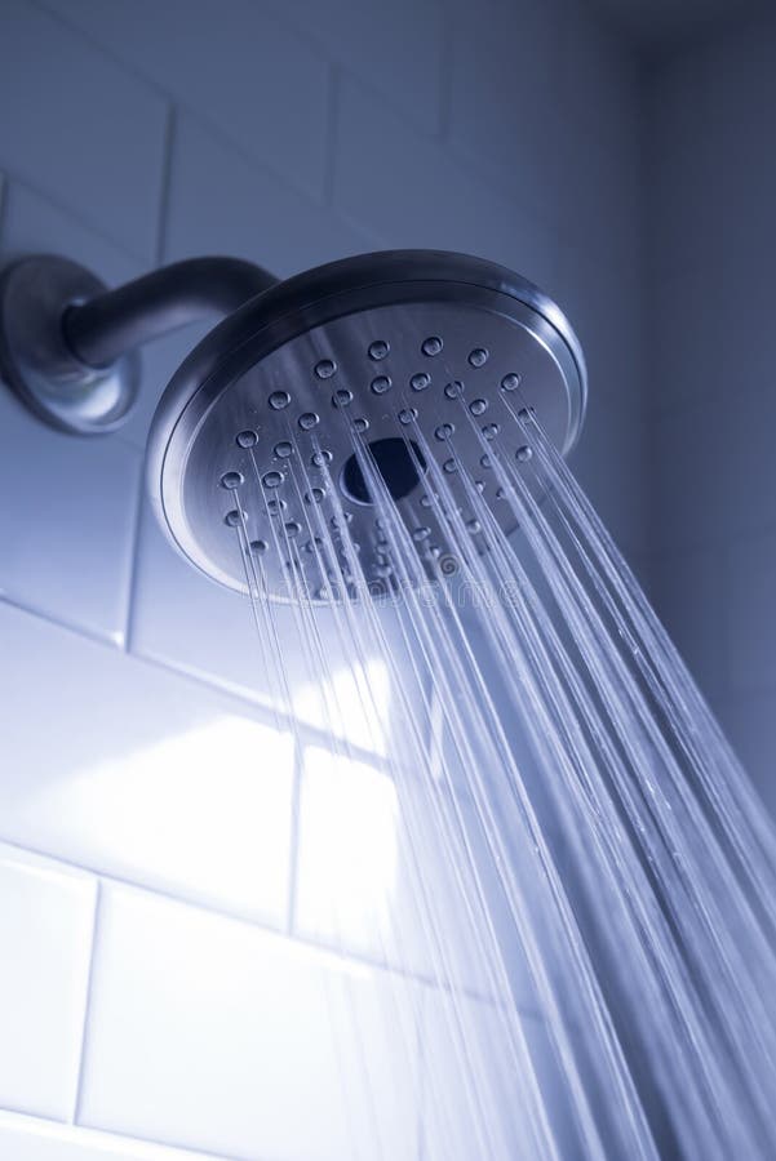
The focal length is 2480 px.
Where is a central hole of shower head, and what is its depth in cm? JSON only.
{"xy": [389, 467], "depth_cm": 80.8}
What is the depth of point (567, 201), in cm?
127.3
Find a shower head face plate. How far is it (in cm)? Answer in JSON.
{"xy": [342, 399], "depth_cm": 77.7}
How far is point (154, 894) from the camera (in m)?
0.91
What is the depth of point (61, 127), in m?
0.97
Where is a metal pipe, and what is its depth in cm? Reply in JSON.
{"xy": [160, 305], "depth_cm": 87.4}
